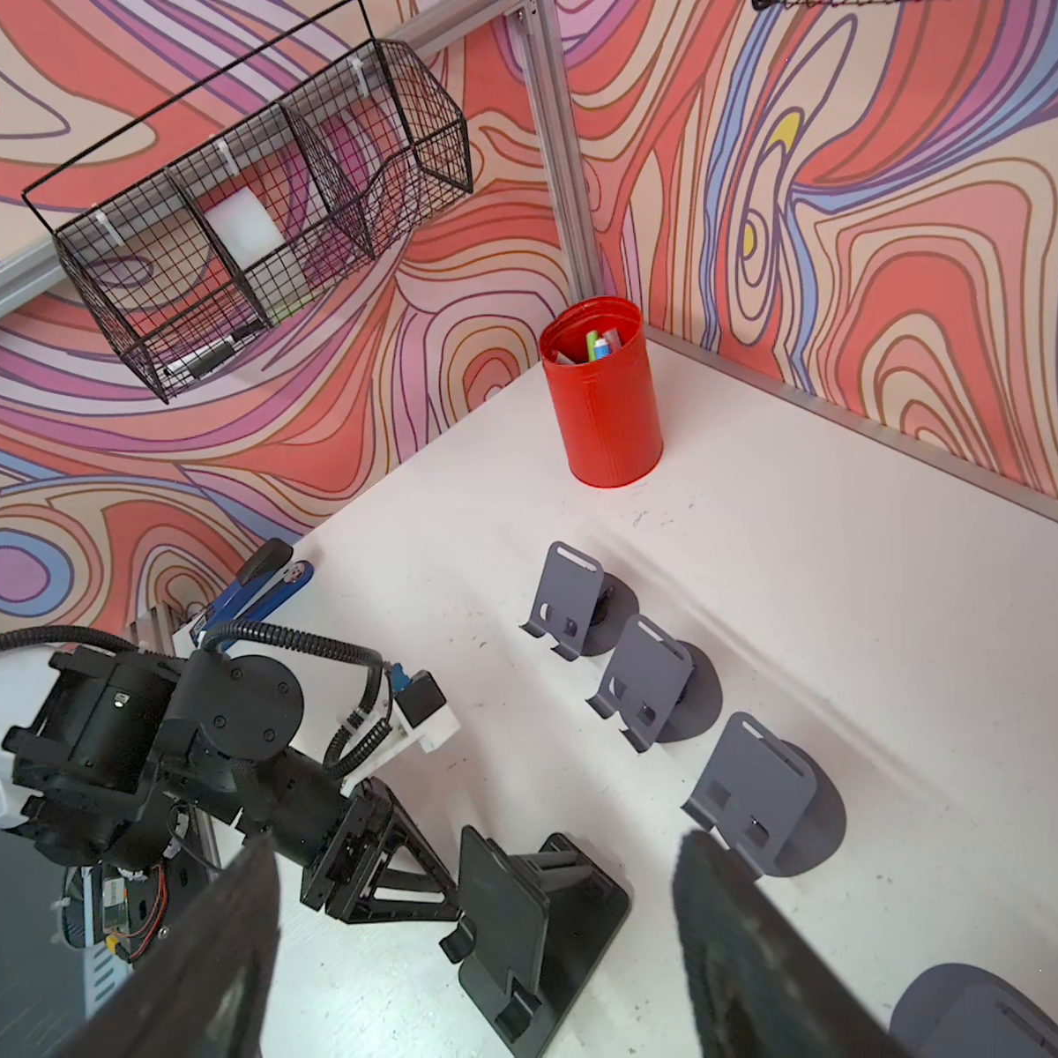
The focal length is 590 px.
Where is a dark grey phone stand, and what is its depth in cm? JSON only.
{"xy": [544, 909], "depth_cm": 32.4}
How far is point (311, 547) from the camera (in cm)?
76.8
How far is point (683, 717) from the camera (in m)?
0.477
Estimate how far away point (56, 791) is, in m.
0.336
